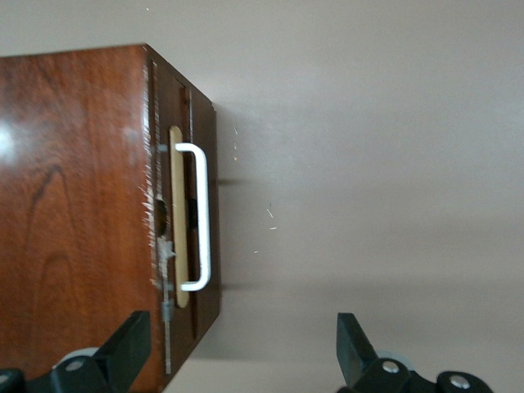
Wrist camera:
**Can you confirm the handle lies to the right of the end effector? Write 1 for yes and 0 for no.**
0

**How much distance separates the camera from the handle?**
About 34.4 cm.

